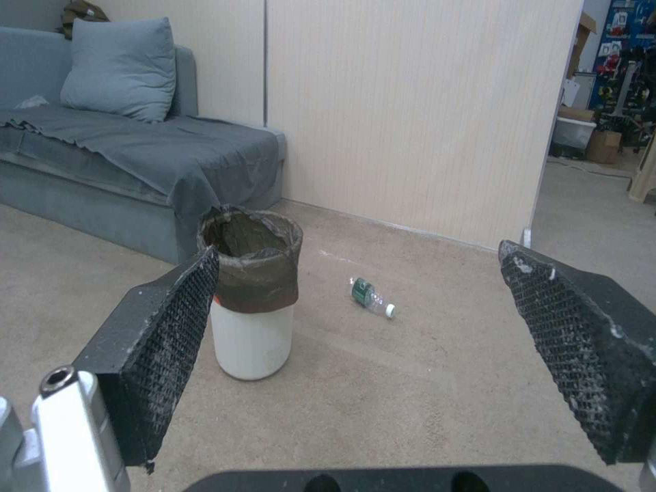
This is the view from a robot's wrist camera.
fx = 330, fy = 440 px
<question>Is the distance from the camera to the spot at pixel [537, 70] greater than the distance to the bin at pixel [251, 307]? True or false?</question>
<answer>true</answer>
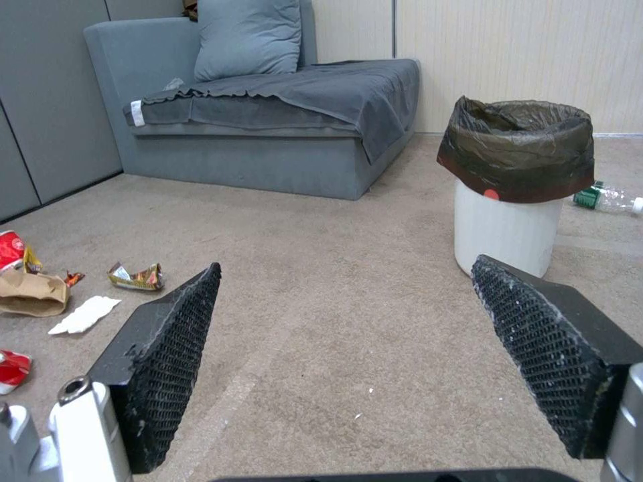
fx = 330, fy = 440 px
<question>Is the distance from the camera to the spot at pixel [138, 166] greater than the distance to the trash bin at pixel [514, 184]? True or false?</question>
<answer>true</answer>
